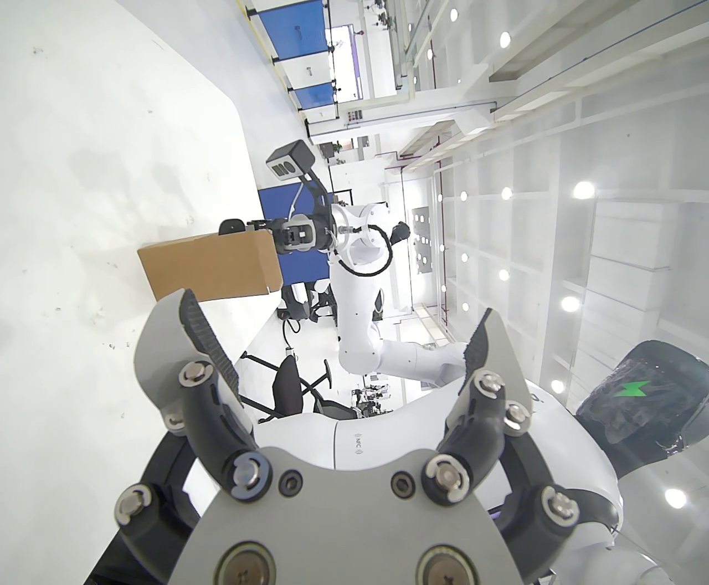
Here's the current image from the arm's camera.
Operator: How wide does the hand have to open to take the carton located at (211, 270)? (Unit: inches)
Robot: 3.4
